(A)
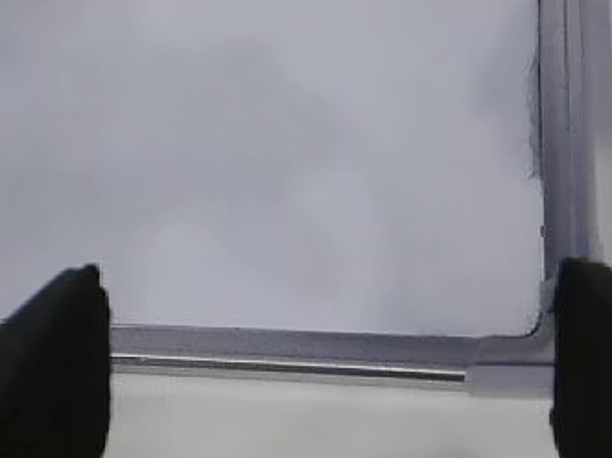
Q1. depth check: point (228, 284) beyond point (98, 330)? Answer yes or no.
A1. Yes

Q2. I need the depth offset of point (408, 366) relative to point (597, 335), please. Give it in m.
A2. 0.237

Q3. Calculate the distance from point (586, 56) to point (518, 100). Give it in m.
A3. 0.037

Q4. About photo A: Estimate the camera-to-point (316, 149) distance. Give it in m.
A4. 0.388

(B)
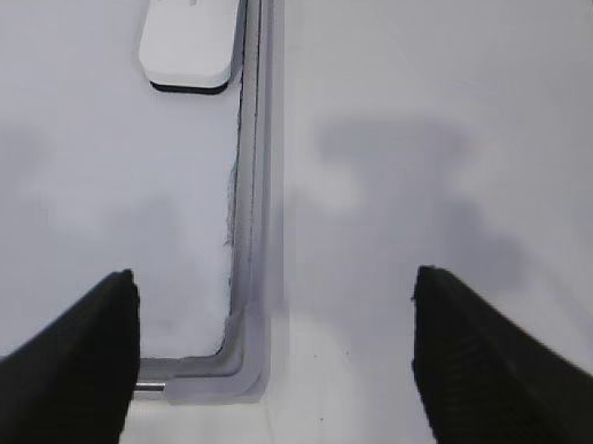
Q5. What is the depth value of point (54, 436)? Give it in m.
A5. 0.081

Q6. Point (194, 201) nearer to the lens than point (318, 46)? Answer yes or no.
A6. Yes

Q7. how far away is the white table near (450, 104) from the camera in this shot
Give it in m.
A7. 0.401

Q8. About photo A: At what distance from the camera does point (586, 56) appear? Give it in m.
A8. 0.378

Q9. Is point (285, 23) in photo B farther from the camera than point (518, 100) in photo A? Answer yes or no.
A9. Yes

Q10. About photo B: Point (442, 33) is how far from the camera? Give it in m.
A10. 0.437

